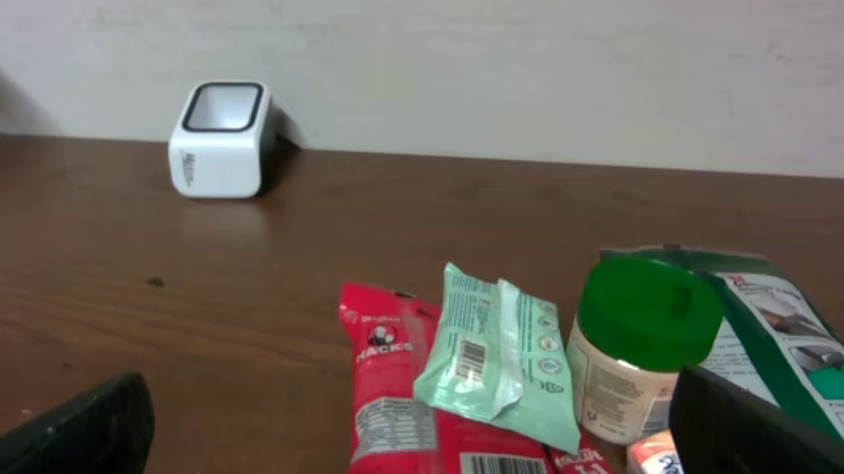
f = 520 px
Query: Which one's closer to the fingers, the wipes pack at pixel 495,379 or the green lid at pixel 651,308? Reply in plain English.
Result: In the comparison of the wipes pack at pixel 495,379 and the green lid at pixel 651,308, the gripper's nearest is the wipes pack.
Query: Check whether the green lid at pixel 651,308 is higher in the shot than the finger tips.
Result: Yes.
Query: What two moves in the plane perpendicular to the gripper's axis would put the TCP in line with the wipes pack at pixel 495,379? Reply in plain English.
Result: The in-plane displacement from the gripper axis to the wipes pack at pixel 495,379 amounts to 4.4 cm to the right and 10.0 cm down.
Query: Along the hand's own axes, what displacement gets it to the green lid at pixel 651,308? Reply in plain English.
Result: Measured from the fingertips in gripper coordinates, the green lid at pixel 651,308 lies 11.9 cm to the right, 6.7 cm down and 13.9 cm forward.
